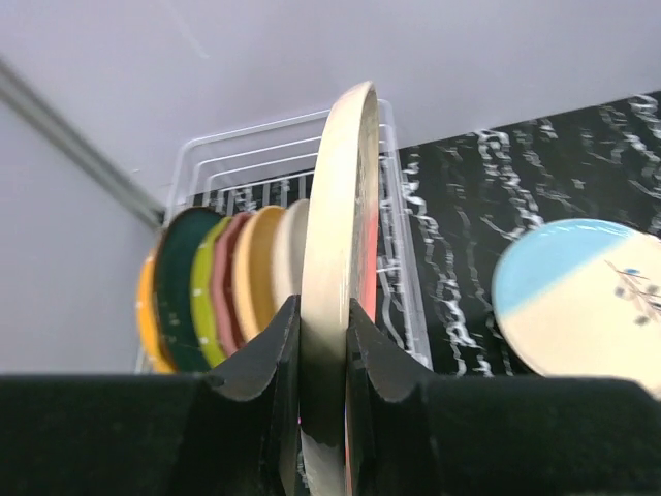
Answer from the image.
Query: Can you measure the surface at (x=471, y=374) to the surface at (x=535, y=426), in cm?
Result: ~46.8 cm
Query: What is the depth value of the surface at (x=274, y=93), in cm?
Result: About 53.3 cm from the camera.
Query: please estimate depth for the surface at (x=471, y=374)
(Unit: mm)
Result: The depth is 459 mm.
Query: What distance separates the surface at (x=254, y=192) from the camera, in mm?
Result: Its depth is about 667 mm.
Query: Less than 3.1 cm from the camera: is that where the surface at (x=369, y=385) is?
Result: No
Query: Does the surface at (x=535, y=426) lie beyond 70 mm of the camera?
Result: No
